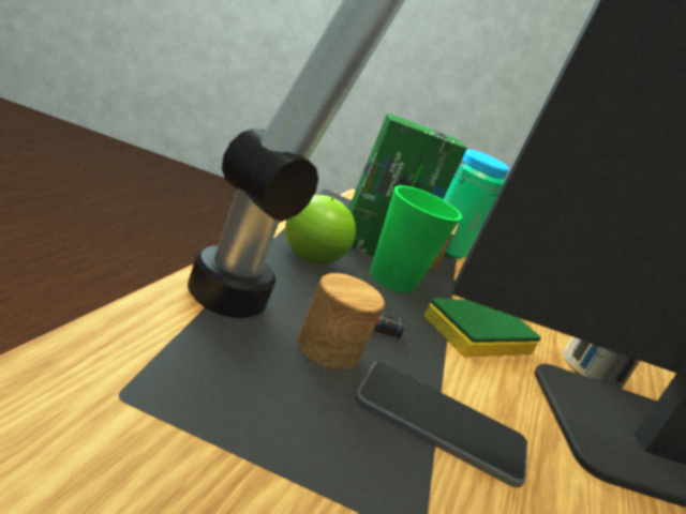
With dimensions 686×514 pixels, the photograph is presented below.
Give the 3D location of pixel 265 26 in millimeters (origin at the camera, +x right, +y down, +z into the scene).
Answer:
(-329, -978, 2776)

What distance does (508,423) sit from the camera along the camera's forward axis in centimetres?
58.0

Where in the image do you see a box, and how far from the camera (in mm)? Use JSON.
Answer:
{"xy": [401, 166], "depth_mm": 767}

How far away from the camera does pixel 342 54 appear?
1.660ft

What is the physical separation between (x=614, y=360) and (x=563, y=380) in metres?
0.073

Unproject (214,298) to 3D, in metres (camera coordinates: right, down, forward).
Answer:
(-0.108, 0.035, 0.551)

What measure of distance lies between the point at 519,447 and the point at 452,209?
30.2cm

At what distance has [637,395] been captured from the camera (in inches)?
28.08

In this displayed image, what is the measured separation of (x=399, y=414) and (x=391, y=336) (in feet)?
0.452

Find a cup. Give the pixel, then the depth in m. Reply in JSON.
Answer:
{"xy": [412, 238], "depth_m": 0.710}

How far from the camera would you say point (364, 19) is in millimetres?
501

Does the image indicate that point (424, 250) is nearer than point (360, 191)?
Yes

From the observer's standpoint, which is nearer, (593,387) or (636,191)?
(636,191)

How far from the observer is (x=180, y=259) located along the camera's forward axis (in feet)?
7.154

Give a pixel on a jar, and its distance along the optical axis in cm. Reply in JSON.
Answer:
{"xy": [473, 198], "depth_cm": 87.8}

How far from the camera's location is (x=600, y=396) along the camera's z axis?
0.676 meters

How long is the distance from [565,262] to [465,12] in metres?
2.460

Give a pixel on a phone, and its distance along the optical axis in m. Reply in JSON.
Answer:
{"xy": [445, 423], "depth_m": 0.526}

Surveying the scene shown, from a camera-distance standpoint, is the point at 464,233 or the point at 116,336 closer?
the point at 116,336

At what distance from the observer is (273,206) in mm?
523

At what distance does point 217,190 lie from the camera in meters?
2.863
